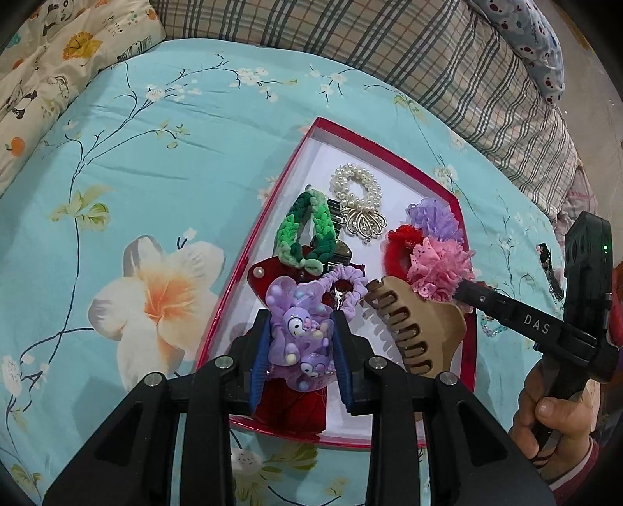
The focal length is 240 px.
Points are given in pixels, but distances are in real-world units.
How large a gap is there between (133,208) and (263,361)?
15.1 centimetres

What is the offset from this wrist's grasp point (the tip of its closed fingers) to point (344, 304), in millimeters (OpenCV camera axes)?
(26, -6, 8)

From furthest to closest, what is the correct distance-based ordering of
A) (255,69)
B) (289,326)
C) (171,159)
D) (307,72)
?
(307,72), (255,69), (171,159), (289,326)

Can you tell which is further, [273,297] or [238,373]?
[273,297]

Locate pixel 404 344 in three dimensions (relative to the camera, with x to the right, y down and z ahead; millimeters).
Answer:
(77, 65, 156)

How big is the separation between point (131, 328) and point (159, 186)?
11.3 centimetres

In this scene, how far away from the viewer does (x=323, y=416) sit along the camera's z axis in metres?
0.119

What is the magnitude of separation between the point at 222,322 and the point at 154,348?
0.152 ft

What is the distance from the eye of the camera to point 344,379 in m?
0.076

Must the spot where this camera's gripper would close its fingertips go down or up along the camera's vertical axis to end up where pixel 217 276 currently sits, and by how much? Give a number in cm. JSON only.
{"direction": "up", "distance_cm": 2.1}

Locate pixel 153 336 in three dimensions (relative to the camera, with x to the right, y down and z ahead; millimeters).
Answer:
(-87, 49, 119)

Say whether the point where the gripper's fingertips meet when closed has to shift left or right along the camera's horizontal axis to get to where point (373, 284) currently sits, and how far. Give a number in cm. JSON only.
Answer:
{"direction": "right", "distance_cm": 5.4}

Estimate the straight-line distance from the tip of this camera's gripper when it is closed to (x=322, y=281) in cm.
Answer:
2.6

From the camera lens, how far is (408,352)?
6.01 inches

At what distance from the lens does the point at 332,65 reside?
0.976 feet

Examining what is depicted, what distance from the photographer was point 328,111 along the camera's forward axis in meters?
0.269

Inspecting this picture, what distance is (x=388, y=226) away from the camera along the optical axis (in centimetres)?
22.6

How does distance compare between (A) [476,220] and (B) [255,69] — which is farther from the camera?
(A) [476,220]

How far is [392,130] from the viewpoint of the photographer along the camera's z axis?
11.66 inches

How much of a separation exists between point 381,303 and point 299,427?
101mm

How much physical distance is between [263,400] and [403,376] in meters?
0.076

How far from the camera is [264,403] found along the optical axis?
108mm

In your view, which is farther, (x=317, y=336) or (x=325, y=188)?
(x=325, y=188)

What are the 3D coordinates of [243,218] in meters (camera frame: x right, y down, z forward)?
(-0.043, -0.028, 0.179)

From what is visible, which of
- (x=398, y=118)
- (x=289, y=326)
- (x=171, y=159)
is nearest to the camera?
(x=289, y=326)

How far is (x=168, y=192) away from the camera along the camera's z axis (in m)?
0.167

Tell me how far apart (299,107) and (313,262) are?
0.717 ft
